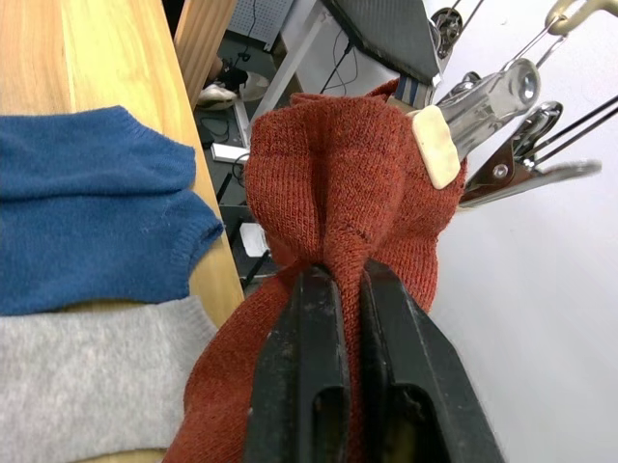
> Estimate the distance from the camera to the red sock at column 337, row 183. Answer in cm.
That's 9.5 centimeters.
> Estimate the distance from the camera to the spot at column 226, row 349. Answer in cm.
That's 11.5 centimeters.
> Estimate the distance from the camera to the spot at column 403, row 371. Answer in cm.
That's 6.1 centimeters.
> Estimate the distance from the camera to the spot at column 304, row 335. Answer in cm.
That's 6.6 centimeters.
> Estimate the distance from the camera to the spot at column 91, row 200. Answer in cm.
That's 29.4 centimeters.
